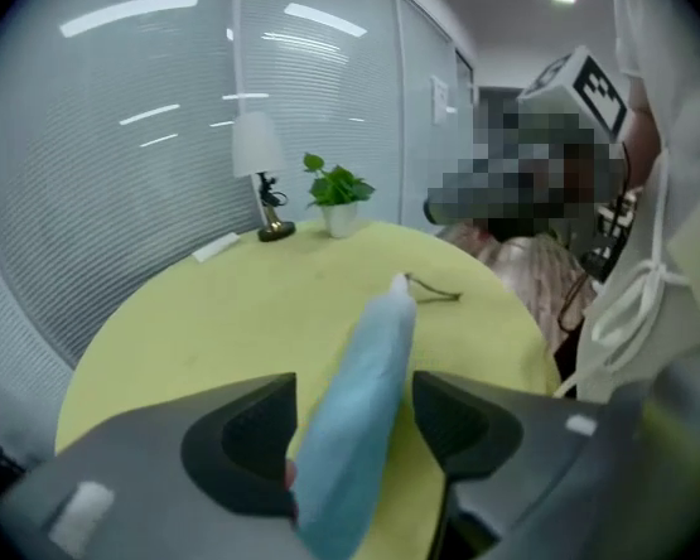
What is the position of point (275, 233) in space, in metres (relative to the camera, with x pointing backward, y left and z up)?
(-0.577, 0.238, 0.147)

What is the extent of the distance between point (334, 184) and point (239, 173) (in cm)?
28.5

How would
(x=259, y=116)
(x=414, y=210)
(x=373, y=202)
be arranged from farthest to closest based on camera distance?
(x=414, y=210), (x=373, y=202), (x=259, y=116)

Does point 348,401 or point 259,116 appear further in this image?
point 259,116

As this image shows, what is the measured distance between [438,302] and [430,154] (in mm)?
1864

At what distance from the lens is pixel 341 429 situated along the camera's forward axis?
0.387ft

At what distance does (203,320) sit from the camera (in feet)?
0.979

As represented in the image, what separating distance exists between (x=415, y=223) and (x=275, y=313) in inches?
70.94

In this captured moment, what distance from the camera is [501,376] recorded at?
17.5 cm

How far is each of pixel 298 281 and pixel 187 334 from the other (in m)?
0.231

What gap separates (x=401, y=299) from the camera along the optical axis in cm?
22.4

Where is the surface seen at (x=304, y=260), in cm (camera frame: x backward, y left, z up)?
(-44.6, 10.9, 4.7)

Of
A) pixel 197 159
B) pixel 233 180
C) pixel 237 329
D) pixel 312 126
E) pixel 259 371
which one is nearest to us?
pixel 259 371

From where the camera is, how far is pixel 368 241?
0.505 metres

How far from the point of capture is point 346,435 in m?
0.114

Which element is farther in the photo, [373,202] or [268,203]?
[373,202]

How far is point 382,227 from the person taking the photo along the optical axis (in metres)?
0.581

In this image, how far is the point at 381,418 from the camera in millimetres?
129

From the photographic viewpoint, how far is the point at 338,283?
0.357 m

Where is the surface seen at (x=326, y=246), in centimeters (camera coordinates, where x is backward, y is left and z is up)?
(-49.8, 6.4, 8.9)

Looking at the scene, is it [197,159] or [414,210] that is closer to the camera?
[197,159]

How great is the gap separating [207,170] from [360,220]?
59.9 centimetres

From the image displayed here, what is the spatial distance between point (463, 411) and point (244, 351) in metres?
0.274
